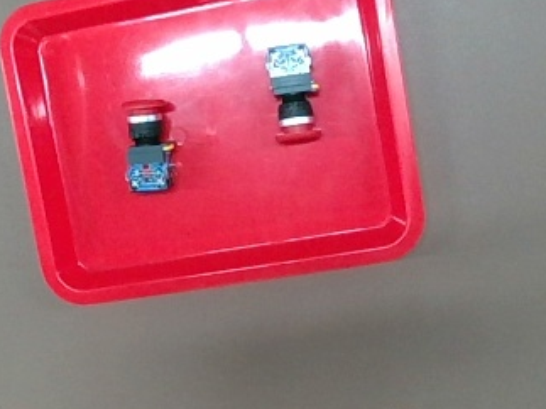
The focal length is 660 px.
Report the depth value at the spot at pixel (73, 83). Give it in mm. Answer in a sentence.

The spot at pixel (73, 83) appears at a camera distance of 573 millimetres.

The spot at pixel (396, 7) — depth? Give it in mm. Answer in a sentence.

The camera is separated from the spot at pixel (396, 7) by 550 millimetres.

Work out how far the spot at pixel (264, 36) is from the camera's viewpoint. Give it in mm. Answer in a sentence.

The z-distance from the camera to the spot at pixel (264, 36) is 559 millimetres.

How far away from the viewer does the spot at pixel (19, 240) sit? Give it in mm. Answer in a sentence.

Looking through the camera, the spot at pixel (19, 240) is about 596 millimetres away.

Is the spot at pixel (305, 39) less than 270 millimetres away from where the picture was taken?

No.

I'm wondering how far the spot at pixel (264, 36) is from the spot at pixel (369, 171). Give it in mm. Answer in a sentence.

The distance separating the spot at pixel (369, 171) and the spot at pixel (264, 36) is roughly 147 millimetres.

the depth at the spot at pixel (152, 308)? Give it in mm. Answer in a sentence.

The z-distance from the camera to the spot at pixel (152, 308) is 597 millimetres.

what's the real distance the spot at pixel (305, 39) to the spot at pixel (19, 240)
Give it in mm. Answer in a sentence.

Between the spot at pixel (305, 39) and the spot at pixel (19, 240), the distance is 317 millimetres.

